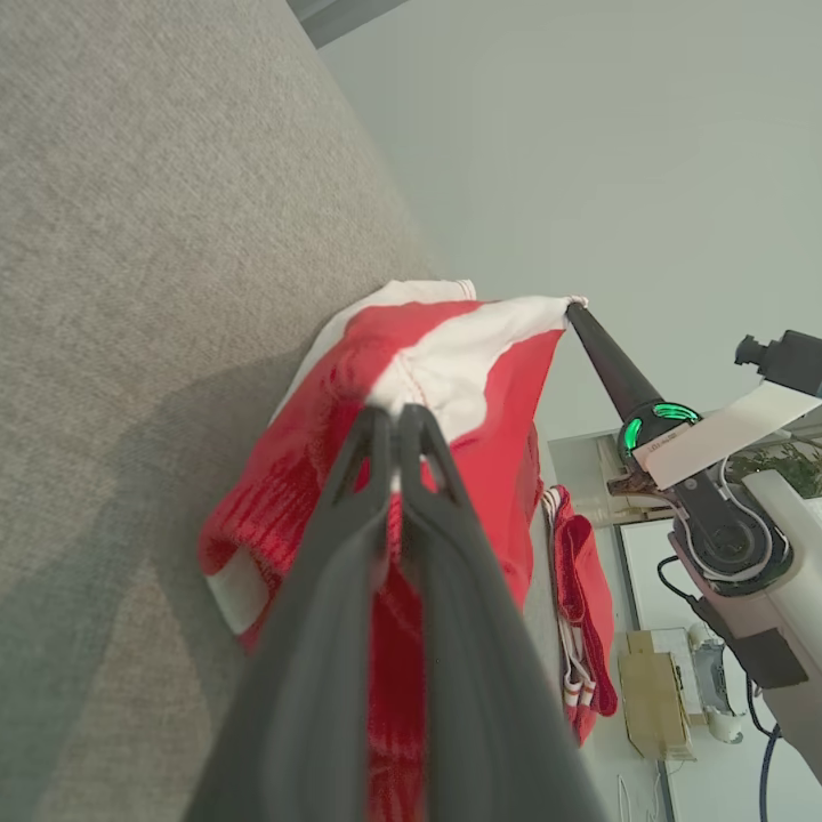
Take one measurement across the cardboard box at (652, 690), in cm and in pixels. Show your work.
Actual size: about 71.6 cm
Endpoints: (643, 631), (663, 761)
Apparent size = sqrt((663 - 643)^2 + (761 - 631)^2) = 132 px
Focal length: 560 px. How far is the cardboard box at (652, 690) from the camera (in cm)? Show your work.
Depth = focal length * actual size / apparent size = 560 * 71.6 / 132 = 303.8 cm
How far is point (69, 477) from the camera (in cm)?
10.9
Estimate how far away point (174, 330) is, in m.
0.142
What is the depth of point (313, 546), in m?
0.074
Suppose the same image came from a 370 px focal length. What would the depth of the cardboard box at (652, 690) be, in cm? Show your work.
Depth = focal length * actual size / apparent size = 370 * 71.6 / 132 = 200.7 cm
